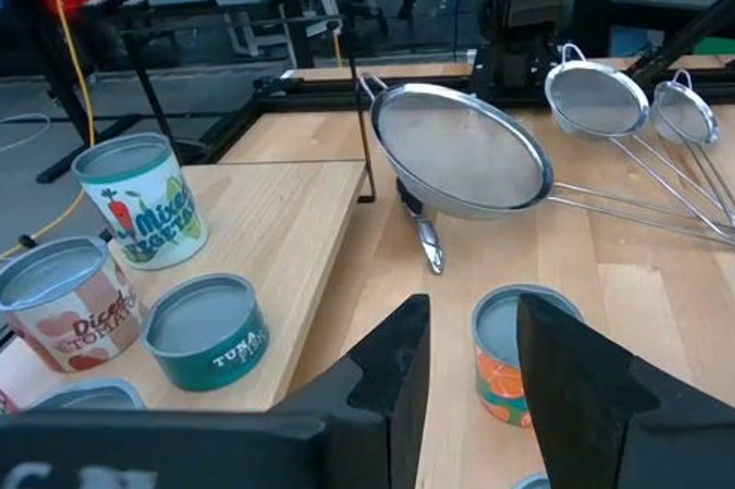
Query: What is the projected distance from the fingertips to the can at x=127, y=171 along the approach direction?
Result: About 0.219 meters.
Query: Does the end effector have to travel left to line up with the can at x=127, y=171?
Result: Yep.
